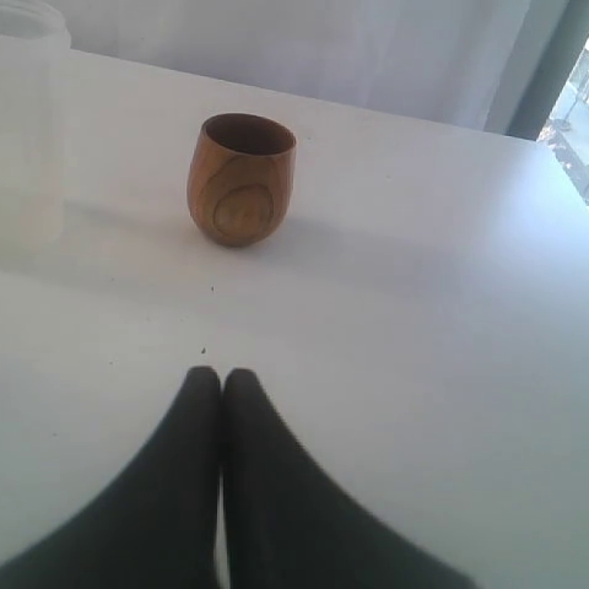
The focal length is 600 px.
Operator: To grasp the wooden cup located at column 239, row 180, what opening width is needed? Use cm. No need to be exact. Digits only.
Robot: 7
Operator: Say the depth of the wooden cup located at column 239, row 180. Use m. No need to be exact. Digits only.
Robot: 0.39
